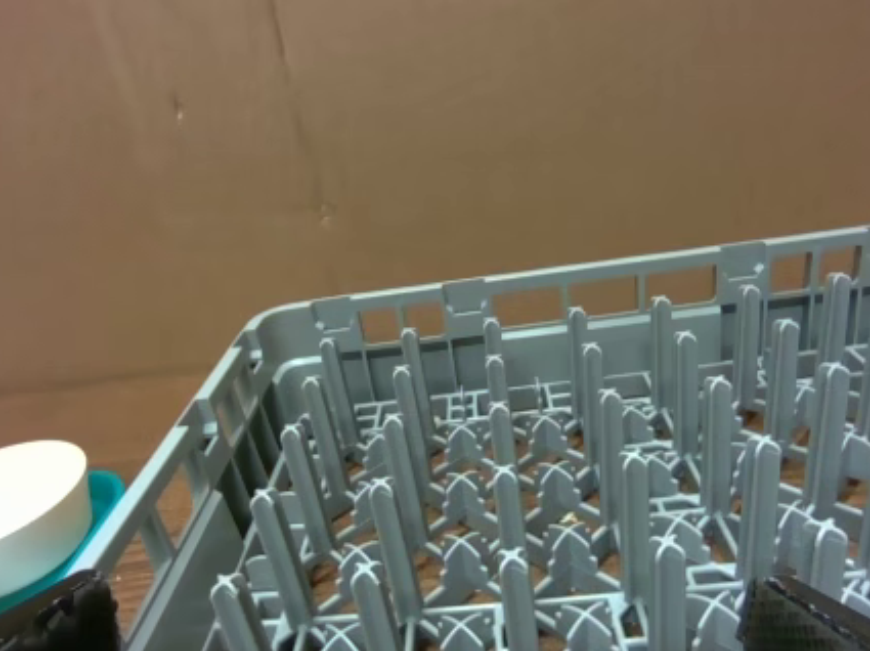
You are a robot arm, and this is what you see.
Nudging the grey dish rack @ (x=819, y=428) so it sits nearer the image's vertical centre line means moving it which way, right or left?
Answer:
left
Counting pixel columns from the left edge, does the grey dish rack @ (x=819, y=428) come before the middle column?
Answer:
no
